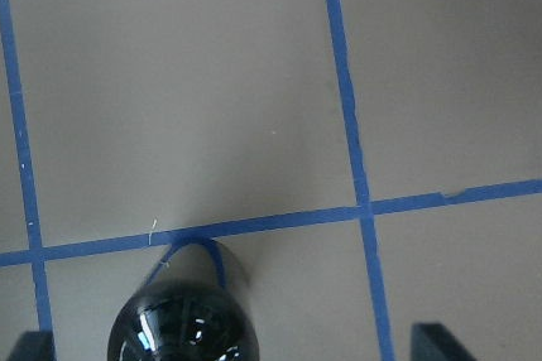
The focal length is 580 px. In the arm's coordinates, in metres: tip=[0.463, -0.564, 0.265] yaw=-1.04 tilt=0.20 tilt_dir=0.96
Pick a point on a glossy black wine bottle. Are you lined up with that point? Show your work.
Glossy black wine bottle: pixel (183, 343)
Going straight down, the gripper lands at: (235, 237)
Gap right in the picture: about -0.023 m
Gap up in the picture: about -0.029 m
Picture right, in the arm's axes = (cos(yaw), sin(yaw)) = (cos(-1.04), sin(-1.04)) = (0.506, -0.862)
Picture up, in the arm's axes = (-sin(yaw), cos(yaw)) = (0.862, 0.506)
Move = gap right * picture right + gap up * picture up = -0.023 * (0.506, -0.862) + (-0.029) * (0.862, 0.506) = (-0.037, 0.005) m
Target = tip + move = (0.463, -0.564) + (-0.037, 0.005) = (0.426, -0.559) m
Length of the move = sqrt((-0.037)^2 + 0.005^2) = 0.037 m
Lined up (within 0.02 m)? 0.037 >= 0.02, so no
